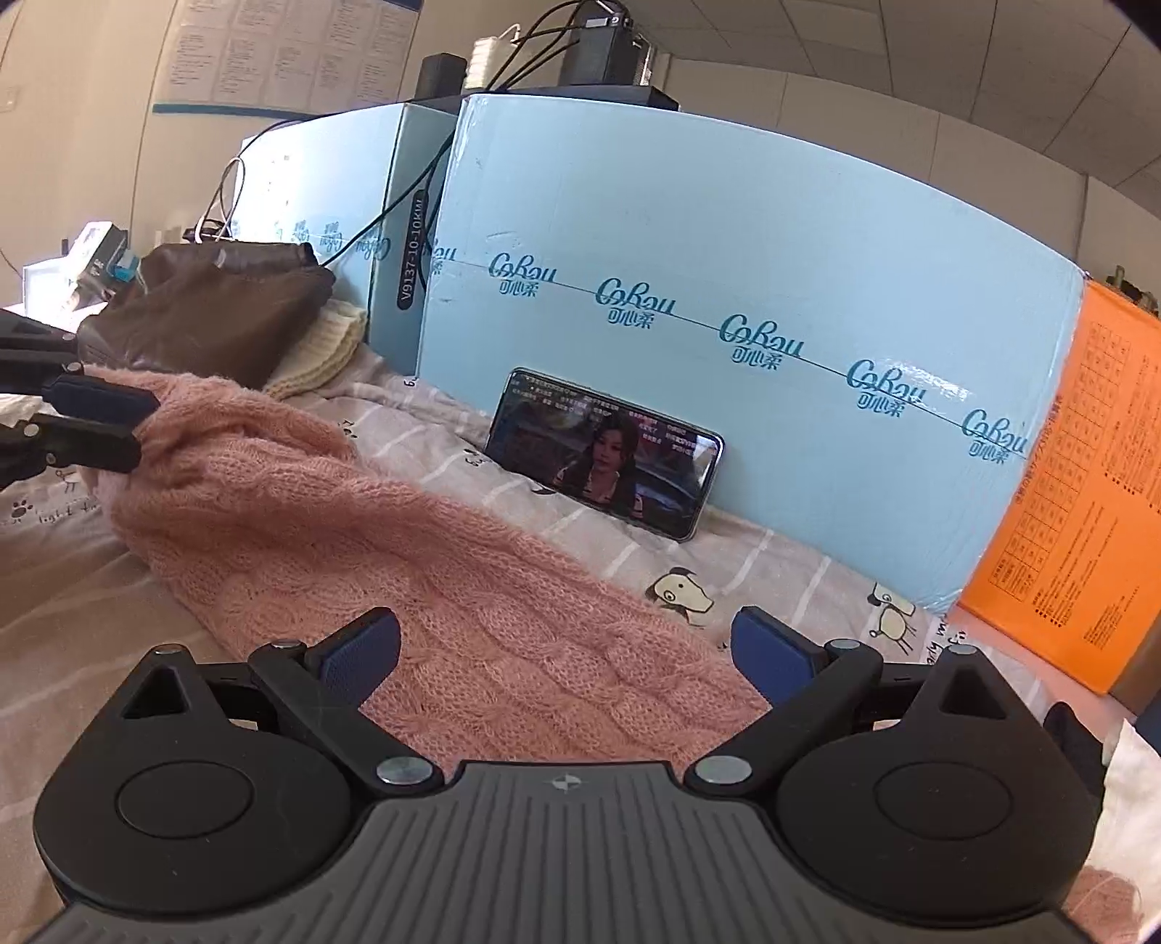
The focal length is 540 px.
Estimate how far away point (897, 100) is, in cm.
249.2
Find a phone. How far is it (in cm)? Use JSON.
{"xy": [635, 463], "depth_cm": 35.8}
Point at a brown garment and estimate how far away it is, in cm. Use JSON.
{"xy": [211, 309], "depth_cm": 38.4}
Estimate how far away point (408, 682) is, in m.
0.148
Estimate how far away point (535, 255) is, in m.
0.359
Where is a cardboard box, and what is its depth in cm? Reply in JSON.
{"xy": [872, 339], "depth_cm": 28.6}
